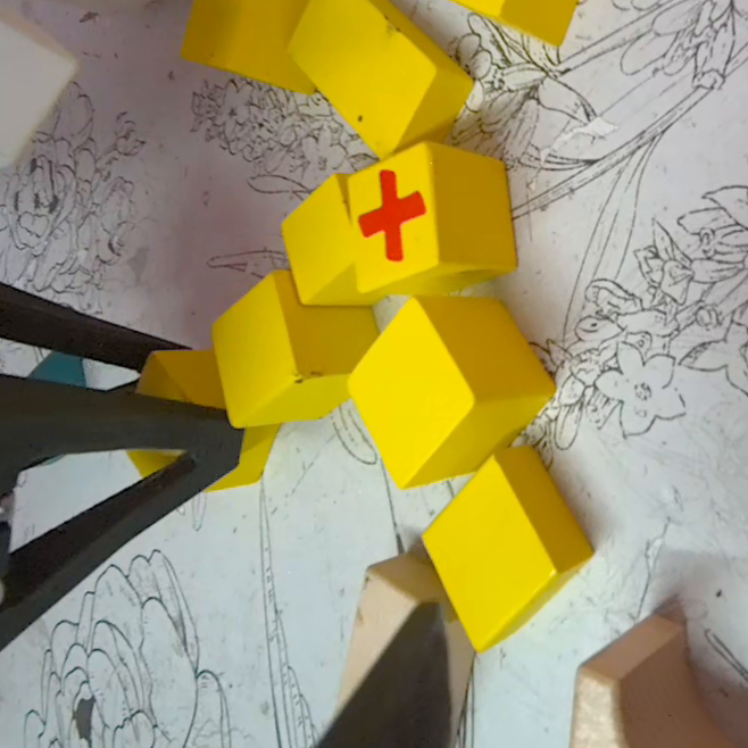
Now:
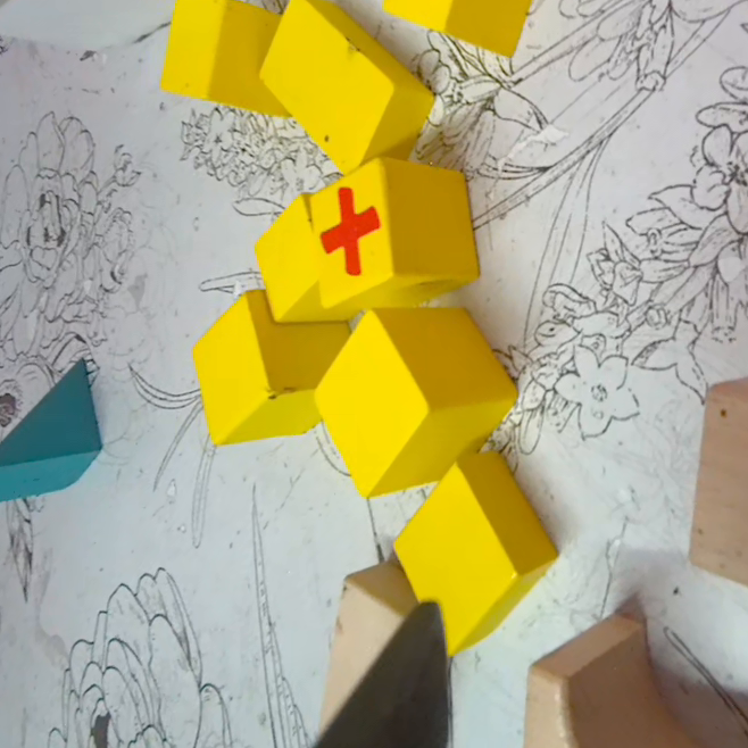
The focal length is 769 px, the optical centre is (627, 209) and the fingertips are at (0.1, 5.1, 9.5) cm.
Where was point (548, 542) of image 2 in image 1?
[584, 540]
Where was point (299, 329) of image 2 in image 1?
[326, 312]
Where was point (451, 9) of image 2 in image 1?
out of view
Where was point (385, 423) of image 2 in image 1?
[427, 413]
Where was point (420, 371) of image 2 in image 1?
[465, 362]
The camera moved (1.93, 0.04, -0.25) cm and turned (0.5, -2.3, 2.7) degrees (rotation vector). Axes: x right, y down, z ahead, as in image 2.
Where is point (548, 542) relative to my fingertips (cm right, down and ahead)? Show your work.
Same point in image 1: (584, 540)
Lens distortion: small
With the camera's turn undone = (584, 540) rotated by (-0.5, 2.3, -2.7) degrees = (631, 549)
Parallax in x = 631 - 548 = 83 px
Pixels from centre = 631 - 627 = 4 px
Depth = (focal length × move right - pixels from centre × move ahead) / parallax = (769 × 1.93 - 4 × (-0.25)) / 83 = (1484.17 - (-1)) / 83 = 1485.17 / 83 = 17.9 cm
Right of the camera ≈ -1.8 cm
Down from the camera ≈ 7.2 cm
Offset = (right, down, depth) - fingertips = (-1.8, 7.2, 17.9) - (0.1, 5.1, 9.5) = (-1.9, 2.1, 8.4) cm
Is that point where the fingertips would close? no
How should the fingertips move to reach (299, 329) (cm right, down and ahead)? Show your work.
Same point in image 1: (326, 312)
Lens distortion: small
With the camera's turn undone = (326, 312) rotated by (-0.5, 2.3, -2.7) degrees = (366, 330)
Parallax in x = 366 - 299 = 67 px
Pixels from centre = 366 - 627 = -261 px
Depth = (focal length × move right - pixels from centre × move ahead) / parallax = (769 × 1.93 - (-261) × (-0.25)) / 67 = (1484.17 - 65.25) / 67 = 1418.92 / 67 = 21.2 cm
Right of the camera ≈ -9.1 cm
Down from the camera ≈ 3.0 cm
Offset = (right, down, depth) - fingertips = (-9.1, 3.0, 21.2) - (0.1, 5.1, 9.5) = (-9.2, -2.1, 11.7) cm
Is that point where the fingertips would close? no
